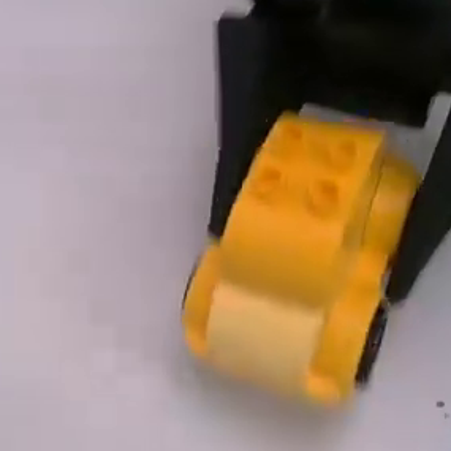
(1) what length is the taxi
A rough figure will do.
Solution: It's 3 inches long.
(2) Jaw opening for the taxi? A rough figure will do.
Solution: 2 inches
